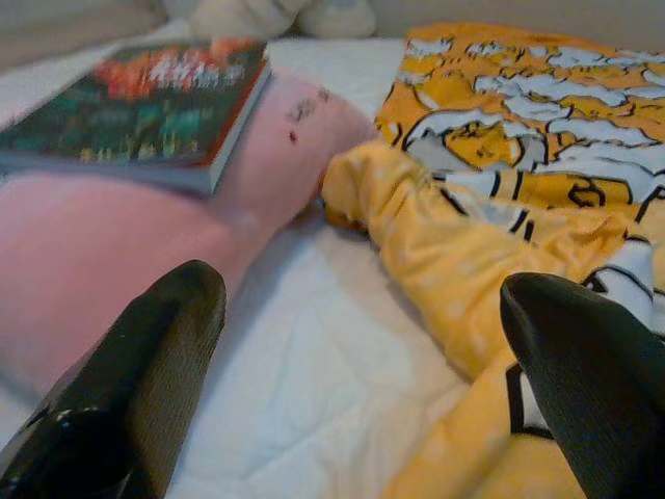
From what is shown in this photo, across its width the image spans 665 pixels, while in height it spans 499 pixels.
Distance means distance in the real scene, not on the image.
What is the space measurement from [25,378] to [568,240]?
33.4 cm

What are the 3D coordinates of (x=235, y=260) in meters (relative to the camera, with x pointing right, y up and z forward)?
(-0.060, -0.008, 0.272)

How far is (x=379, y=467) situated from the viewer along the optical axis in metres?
0.227

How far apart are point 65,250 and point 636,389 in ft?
0.796

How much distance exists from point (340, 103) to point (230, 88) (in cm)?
12.9

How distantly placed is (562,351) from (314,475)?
0.191m

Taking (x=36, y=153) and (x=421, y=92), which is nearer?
(x=36, y=153)

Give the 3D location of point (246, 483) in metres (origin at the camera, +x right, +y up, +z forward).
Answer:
(-0.045, -0.128, 0.231)

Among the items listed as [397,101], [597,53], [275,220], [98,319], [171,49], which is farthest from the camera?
[597,53]

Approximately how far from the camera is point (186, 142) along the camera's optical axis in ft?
0.841

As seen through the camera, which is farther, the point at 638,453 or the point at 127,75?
the point at 127,75

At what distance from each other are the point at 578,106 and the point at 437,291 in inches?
21.16

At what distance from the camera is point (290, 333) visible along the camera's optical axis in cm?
29.4

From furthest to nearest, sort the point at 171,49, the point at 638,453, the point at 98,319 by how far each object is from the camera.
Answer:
the point at 171,49, the point at 98,319, the point at 638,453

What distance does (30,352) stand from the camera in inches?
8.20

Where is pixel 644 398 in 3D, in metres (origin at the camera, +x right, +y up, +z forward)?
(0.044, -0.021, 0.060)

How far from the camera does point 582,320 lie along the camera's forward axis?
0.241 feet

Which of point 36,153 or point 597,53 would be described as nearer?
point 36,153

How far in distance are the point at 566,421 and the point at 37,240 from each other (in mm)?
246

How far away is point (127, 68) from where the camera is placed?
1.148 ft

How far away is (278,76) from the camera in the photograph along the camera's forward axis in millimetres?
374

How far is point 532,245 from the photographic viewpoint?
29.4cm

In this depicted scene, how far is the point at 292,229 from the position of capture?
379 millimetres
